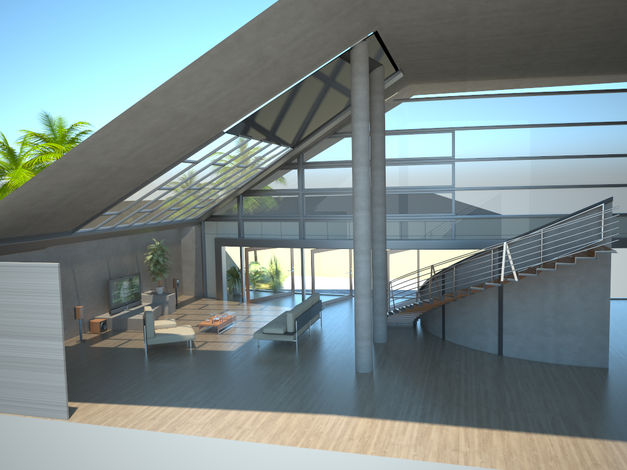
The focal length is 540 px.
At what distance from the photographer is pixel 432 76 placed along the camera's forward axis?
51.4 ft

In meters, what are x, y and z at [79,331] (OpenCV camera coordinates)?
(-6.25, 2.59, 14.52)

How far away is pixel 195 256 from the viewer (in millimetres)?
20477

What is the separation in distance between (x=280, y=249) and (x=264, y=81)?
10125 mm

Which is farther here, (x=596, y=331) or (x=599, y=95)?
(x=599, y=95)

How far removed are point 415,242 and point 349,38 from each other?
26.4 feet

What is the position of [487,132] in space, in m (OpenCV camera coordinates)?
(5.36, -3.15, 16.69)

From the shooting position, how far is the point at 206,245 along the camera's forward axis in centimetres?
2024

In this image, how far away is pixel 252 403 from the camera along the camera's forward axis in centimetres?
1005

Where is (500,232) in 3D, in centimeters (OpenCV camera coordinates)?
(582, -7, 1689)

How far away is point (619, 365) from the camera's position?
1171 cm

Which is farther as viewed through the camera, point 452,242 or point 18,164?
point 18,164

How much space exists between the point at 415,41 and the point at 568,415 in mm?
8066

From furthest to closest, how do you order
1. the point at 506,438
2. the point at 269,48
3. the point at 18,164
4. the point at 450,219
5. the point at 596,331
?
the point at 18,164 > the point at 450,219 > the point at 596,331 > the point at 269,48 > the point at 506,438

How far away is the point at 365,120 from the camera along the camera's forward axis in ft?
36.7

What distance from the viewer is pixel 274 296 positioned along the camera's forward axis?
782 inches

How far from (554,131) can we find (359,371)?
10000 mm

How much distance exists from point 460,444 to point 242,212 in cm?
1271

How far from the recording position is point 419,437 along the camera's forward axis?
854 centimetres

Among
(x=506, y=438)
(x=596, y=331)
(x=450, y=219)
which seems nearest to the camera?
(x=506, y=438)

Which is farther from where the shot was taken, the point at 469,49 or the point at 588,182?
the point at 588,182

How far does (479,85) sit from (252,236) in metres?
9.09

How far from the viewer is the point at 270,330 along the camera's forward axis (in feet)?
43.8
